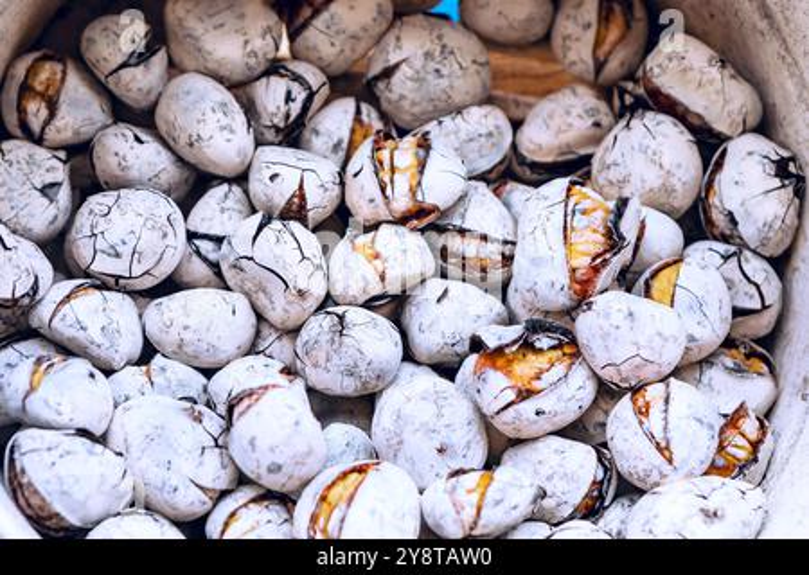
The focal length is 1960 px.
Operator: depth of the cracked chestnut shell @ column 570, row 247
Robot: 0.471 meters.
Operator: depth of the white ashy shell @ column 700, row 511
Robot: 0.437 meters.
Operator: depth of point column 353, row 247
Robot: 0.489 meters.
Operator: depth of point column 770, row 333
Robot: 0.501 meters.
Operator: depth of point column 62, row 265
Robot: 0.499 meters.
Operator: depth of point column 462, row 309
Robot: 0.486 meters.
